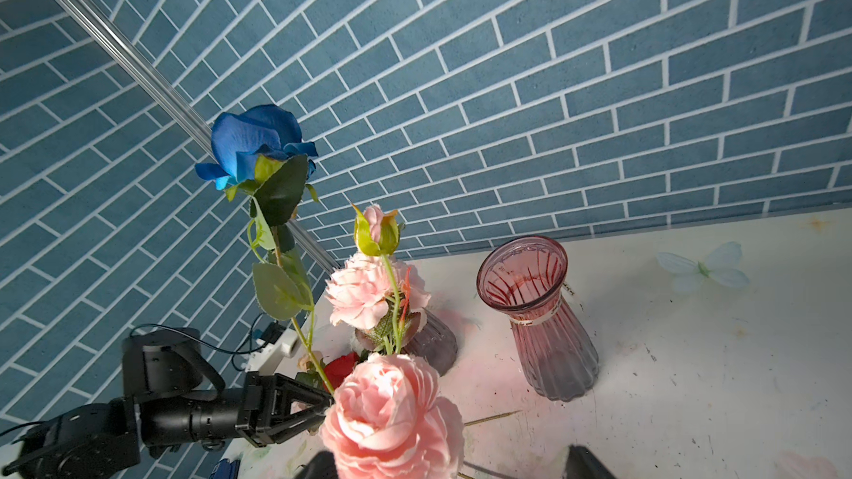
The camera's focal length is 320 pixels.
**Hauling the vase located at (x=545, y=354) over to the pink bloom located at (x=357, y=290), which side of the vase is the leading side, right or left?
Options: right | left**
left

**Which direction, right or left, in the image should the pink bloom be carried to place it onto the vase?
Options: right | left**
right

